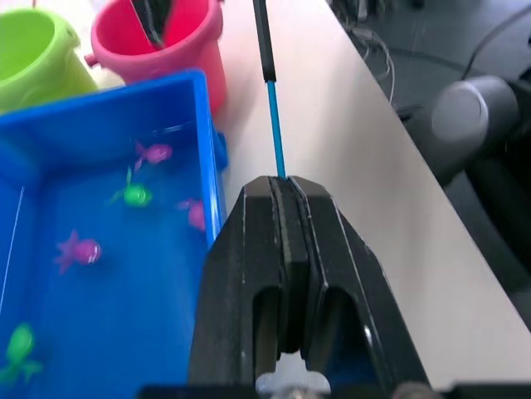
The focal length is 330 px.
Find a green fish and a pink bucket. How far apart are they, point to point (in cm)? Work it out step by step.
Green fish: pixel (21, 344), depth ≈ 21.3 cm
Pink bucket: pixel (148, 62), depth ≈ 24.2 cm
Difference across the image ≈ 21.1 cm
Depth difference = 24.2 − 21.3 = 2.9 cm
Total distance = √(difference across the image² + depth difference²) = √(21.1² + 2.9²) = 21.3 cm
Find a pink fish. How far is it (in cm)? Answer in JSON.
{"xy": [85, 251], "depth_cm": 24.4}
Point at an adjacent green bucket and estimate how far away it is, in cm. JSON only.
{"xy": [41, 70], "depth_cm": 25.3}
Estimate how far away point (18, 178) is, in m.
0.263
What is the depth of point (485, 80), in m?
0.384
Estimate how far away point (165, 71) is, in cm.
24.6
